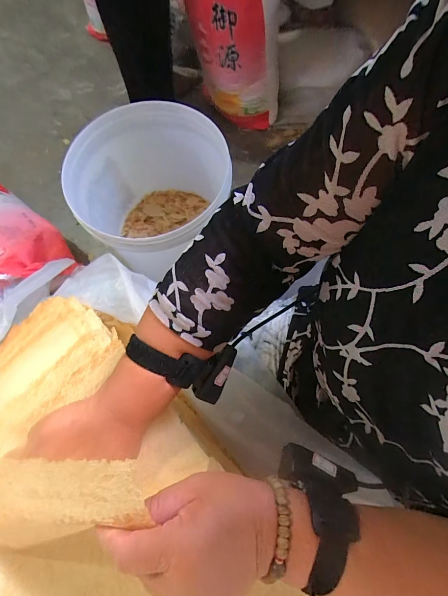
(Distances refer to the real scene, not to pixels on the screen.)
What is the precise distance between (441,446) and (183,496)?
0.659ft

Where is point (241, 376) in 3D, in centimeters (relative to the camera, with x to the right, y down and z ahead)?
(2.6, 11.4, 43.7)

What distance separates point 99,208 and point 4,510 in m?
0.879

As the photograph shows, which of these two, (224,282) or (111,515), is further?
(224,282)

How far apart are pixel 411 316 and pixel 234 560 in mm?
210

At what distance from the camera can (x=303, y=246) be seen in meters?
0.259

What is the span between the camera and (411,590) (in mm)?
215

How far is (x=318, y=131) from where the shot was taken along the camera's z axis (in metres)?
0.223

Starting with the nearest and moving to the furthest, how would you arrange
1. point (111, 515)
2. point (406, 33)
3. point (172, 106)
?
point (406, 33) < point (111, 515) < point (172, 106)

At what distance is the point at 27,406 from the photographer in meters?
0.359

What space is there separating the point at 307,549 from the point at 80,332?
35.3cm

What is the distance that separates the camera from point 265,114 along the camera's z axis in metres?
1.308

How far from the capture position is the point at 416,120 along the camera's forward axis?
179 mm

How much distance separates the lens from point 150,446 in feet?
1.106

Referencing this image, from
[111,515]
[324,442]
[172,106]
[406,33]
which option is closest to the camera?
[406,33]

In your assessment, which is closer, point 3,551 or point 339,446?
point 3,551

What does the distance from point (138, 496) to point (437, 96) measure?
307 millimetres

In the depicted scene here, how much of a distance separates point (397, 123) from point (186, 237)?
2.062 feet

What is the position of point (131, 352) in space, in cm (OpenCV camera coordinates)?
(-9.3, 5.5, 30.0)

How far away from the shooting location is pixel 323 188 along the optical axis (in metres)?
0.224

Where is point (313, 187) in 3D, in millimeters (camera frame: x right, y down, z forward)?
(69, -85, 229)

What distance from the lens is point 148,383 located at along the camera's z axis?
0.970 feet
